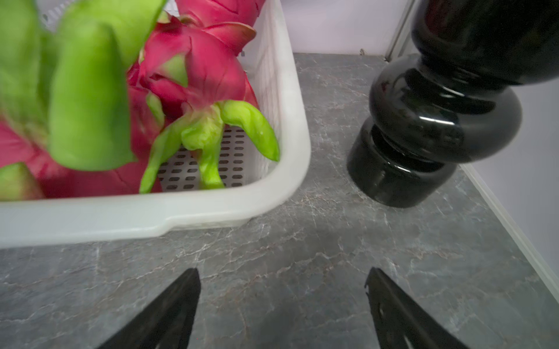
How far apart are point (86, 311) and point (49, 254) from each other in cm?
6.2

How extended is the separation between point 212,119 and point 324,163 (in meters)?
0.13

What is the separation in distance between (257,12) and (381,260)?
0.973 ft

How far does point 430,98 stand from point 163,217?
0.576 ft

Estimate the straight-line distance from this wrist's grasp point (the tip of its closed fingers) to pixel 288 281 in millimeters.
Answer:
70

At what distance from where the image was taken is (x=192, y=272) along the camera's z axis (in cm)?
9.0

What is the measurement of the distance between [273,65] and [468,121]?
0.14 m

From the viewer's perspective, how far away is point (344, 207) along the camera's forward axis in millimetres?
194

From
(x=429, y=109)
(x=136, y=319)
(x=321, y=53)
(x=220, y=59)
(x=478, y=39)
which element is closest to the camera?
(x=136, y=319)

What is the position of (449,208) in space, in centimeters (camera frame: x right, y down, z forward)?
(17.3, 3.7, 20.1)

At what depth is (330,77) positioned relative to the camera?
33.6cm

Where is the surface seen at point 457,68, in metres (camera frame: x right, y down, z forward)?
(0.112, -0.060, 0.124)

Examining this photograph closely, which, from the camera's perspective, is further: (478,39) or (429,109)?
(429,109)

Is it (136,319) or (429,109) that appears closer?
(136,319)

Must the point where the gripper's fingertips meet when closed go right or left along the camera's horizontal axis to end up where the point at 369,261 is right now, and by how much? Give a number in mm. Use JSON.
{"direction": "right", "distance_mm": 75}

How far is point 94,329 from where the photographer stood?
135mm

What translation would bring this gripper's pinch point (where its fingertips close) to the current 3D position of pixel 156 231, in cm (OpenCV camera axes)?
(-4.8, -2.9, -2.1)

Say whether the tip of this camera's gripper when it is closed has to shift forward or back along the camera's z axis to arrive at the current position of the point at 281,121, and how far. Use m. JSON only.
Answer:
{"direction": "forward", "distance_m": 0.023}

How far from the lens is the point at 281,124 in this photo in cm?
11.8

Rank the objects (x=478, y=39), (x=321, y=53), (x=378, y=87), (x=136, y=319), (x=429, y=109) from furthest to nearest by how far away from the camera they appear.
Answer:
(x=321, y=53)
(x=378, y=87)
(x=429, y=109)
(x=478, y=39)
(x=136, y=319)

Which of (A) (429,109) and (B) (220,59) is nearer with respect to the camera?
(A) (429,109)

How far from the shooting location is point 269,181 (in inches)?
3.56

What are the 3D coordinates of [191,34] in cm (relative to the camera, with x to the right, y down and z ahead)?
(-7.9, -11.1, 17.3)

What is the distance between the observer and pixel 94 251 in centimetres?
16.4

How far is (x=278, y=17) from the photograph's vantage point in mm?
202

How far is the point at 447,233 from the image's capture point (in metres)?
0.18
